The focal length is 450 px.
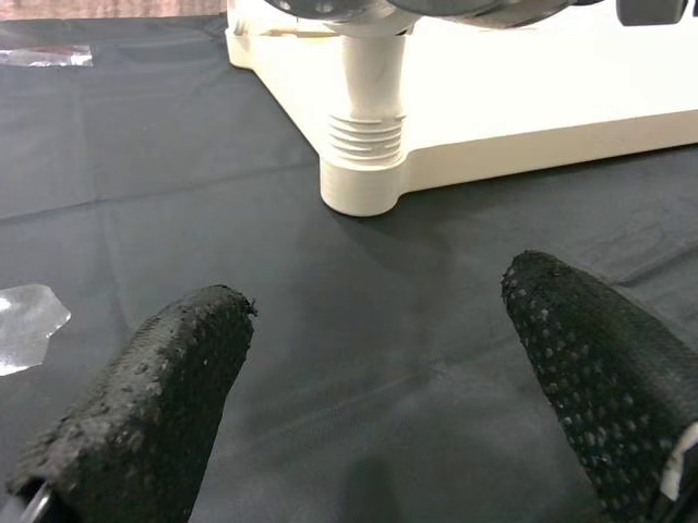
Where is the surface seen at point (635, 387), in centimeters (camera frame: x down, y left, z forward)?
(1.9, -4.2, 6.4)

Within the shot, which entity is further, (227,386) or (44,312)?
(44,312)

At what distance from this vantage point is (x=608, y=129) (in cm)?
32.5

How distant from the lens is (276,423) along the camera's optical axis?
6.60 inches

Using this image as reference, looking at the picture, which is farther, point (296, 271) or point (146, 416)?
point (296, 271)

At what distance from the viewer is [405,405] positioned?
0.18m

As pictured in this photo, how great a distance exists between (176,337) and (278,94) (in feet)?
1.26

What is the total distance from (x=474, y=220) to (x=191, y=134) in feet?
0.77

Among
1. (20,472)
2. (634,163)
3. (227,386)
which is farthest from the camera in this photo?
(634,163)

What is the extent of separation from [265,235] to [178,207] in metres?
0.06

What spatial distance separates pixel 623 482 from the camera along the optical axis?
0.218 ft

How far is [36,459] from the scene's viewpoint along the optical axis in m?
0.05

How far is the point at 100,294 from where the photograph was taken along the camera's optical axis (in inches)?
8.44

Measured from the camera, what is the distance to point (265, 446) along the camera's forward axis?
0.16 meters

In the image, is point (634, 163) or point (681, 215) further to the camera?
point (634, 163)

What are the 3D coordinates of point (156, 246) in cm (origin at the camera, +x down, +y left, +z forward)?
(-0.6, 10.9, 24.6)

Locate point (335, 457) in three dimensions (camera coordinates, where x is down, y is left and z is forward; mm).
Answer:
(72, 6, 159)

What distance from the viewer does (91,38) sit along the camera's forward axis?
1.845 ft

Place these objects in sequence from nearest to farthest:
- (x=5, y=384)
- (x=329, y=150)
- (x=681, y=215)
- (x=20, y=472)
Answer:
(x=20, y=472) → (x=5, y=384) → (x=329, y=150) → (x=681, y=215)

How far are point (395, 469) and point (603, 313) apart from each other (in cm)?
10.9

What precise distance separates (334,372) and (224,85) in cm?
37.0

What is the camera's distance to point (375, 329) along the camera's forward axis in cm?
20.8

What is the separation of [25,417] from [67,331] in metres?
0.04
